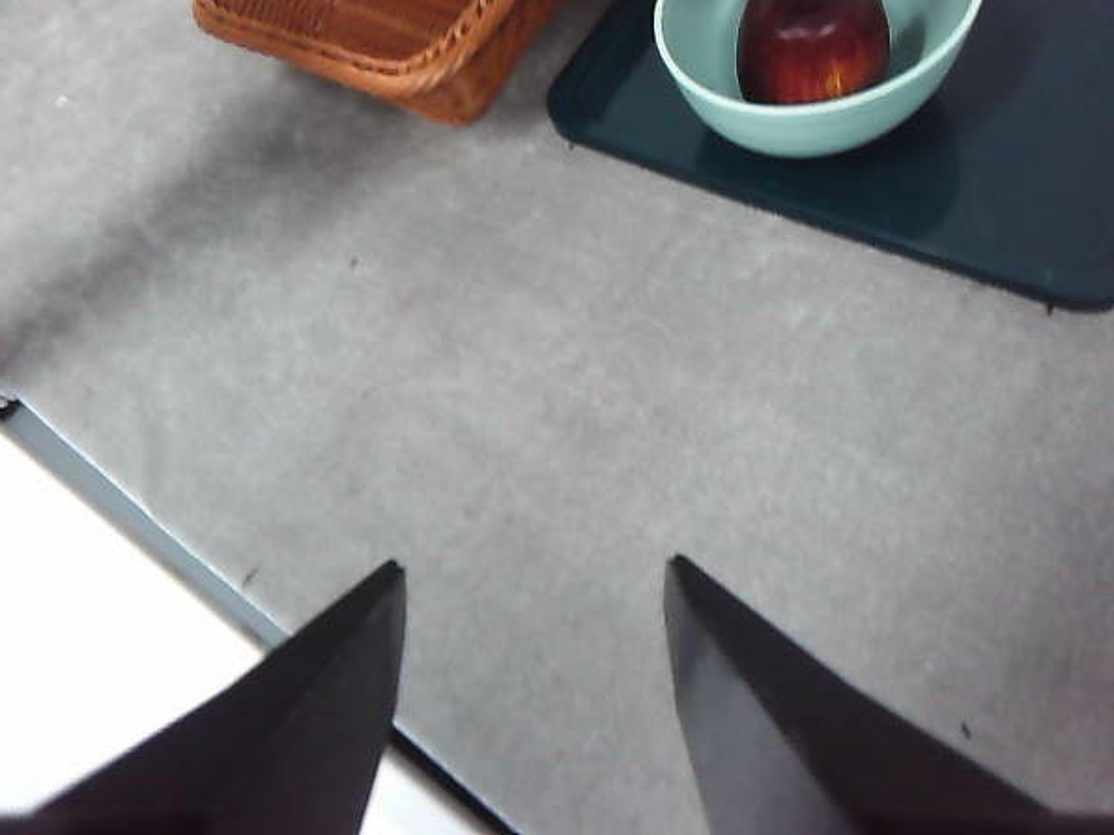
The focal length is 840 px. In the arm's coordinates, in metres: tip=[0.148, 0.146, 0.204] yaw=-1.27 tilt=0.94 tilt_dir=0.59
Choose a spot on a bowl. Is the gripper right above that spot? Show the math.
Bowl: at (815, 127)
Going straight down, the gripper lands at: (739, 738)
Error right in the image ≈ 0.059 m
Error up in the image ≈ 0.198 m
Image right, in the arm's axes = (cos(yaw), sin(yaw)) = (cos(-1.27), sin(-1.27)) = (0.296, -0.955)
Image up, in the arm's axes = (-sin(yaw), cos(yaw)) = (0.955, 0.296)
Move = error right · image right + error up · image up = 0.059 · (0.296, -0.955) + 0.198 · (0.955, 0.296) = (0.207, 0.002) m
New position = tip + move = (0.148, 0.146) + (0.207, 0.002) = (0.355, 0.148) m
Distance to move = √(0.207² + 0.002²) = 0.207 m
Lined up (within 0.02 m)? 0.207 ≥ 0.02, so no
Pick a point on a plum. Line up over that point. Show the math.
Plum: at (814, 27)
Going straight down, the gripper lands at: (739, 738)
Error right in the image ≈ 0.065 m
Error up in the image ≈ 0.235 m
Image right, in the arm's axes = (cos(yaw), sin(yaw)) = (cos(-1.27), sin(-1.27)) = (0.296, -0.955)
Image up, in the arm's axes = (-sin(yaw), cos(yaw)) = (0.955, 0.296)
Move = error right · image right + error up · image up = 0.065 · (0.296, -0.955) + 0.235 · (0.955, 0.296) = (0.244, 0.007) m
New position = tip + move = (0.148, 0.146) + (0.244, 0.007) = (0.392, 0.153) m
Distance to move = √(0.244² + 0.007²) = 0.244 m
Already lined up (within 0.02 m)? 0.244 ≥ 0.02, so no
